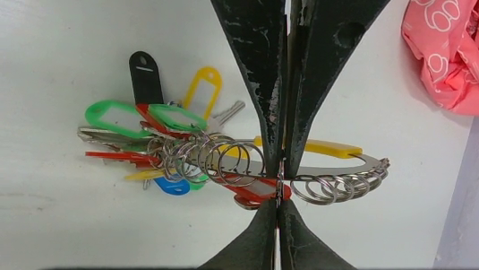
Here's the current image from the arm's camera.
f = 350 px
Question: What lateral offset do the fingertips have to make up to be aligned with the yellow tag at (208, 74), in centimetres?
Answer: My estimate is 5.5 centimetres to the left.

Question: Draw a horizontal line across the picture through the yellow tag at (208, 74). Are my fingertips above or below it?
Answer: In the picture, the fingertips are below the yellow tag at (208, 74).

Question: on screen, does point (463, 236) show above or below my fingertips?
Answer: In the shot, point (463, 236) is below the fingertips.

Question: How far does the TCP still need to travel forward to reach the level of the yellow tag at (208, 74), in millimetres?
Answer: The yellow tag at (208, 74) is 144 millimetres ahead.

